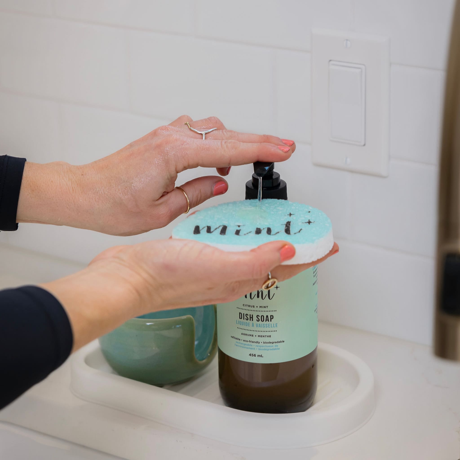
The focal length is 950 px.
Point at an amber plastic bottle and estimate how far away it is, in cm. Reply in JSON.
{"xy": [269, 376], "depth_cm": 70.5}
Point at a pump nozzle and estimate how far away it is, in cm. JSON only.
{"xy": [267, 182], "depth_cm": 72.2}
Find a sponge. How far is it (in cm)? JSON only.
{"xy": [261, 228], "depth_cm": 66.8}
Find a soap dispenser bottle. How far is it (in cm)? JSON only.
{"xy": [290, 312], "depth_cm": 69.0}
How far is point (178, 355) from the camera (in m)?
0.76
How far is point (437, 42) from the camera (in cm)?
72.5
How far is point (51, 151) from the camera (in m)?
0.99
